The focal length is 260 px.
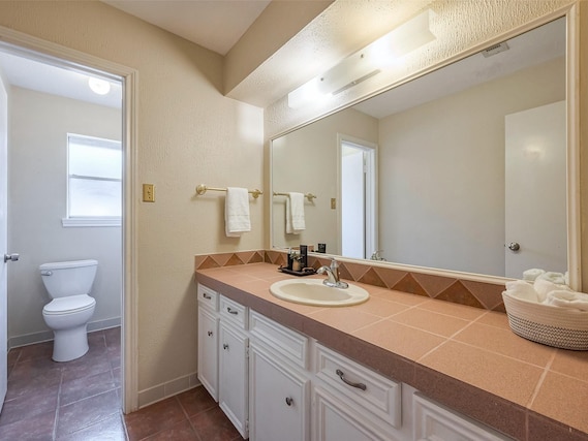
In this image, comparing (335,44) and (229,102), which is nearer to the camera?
(335,44)

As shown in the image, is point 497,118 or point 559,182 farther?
point 497,118

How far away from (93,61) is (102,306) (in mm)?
2292

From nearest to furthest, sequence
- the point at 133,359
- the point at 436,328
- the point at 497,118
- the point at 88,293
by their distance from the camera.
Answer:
1. the point at 436,328
2. the point at 497,118
3. the point at 133,359
4. the point at 88,293

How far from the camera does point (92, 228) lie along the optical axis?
2564 mm

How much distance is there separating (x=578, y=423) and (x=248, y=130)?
80.4 inches

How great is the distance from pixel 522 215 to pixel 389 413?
80 centimetres

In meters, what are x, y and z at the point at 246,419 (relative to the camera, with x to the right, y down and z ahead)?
(-0.23, 0.94, 1.25)

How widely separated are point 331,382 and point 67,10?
208cm

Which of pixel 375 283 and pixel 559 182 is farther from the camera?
pixel 375 283

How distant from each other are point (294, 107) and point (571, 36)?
4.35ft

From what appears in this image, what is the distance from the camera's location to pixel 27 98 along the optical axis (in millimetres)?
2253

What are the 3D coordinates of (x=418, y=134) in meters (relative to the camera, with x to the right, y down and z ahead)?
(0.56, -0.39, 1.22)

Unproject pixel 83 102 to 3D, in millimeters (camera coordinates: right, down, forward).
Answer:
(-2034, -1135, 2509)

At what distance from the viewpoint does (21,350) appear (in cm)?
216

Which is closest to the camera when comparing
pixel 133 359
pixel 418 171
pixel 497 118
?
pixel 497 118

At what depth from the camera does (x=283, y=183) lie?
1.97 meters

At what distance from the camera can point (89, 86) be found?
220 centimetres

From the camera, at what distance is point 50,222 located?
235cm

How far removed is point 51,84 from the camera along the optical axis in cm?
220

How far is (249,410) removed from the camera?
3.97 ft

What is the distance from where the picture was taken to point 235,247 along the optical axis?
1.94 m

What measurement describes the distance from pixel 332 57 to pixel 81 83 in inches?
85.6
